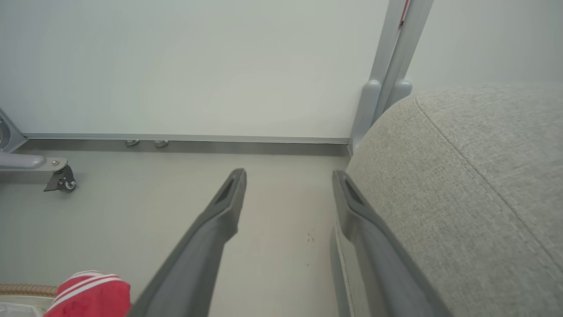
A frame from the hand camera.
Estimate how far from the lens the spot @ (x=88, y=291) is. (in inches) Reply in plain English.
The distance from the camera to the spot @ (x=88, y=291) is 8.0 inches.

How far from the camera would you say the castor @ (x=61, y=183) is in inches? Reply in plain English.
The castor @ (x=61, y=183) lies at roughly 19.4 inches from the camera.

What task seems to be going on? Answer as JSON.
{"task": "unclear, possibly picking up or sorting a red striped fabric item", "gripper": "open and empty"}

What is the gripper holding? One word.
Nothing

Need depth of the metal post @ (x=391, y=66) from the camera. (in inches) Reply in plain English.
The camera sees the metal post @ (x=391, y=66) at a depth of 18.0 inches.

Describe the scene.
An open two-fingered gripper points over a plain, pale grey floor towards a white panel with a grey frame. A light grey upholstered piece of furniture fills the right side. At the lower left is a red item with white stripes, next to a brown rim, and a wheeled foot stands further back.

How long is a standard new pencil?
A standard new pencil is about 19 cm long.

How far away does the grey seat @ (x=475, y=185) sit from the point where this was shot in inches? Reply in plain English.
Relative to the camera, the grey seat @ (x=475, y=185) sits at a depth of 5.3 inches.

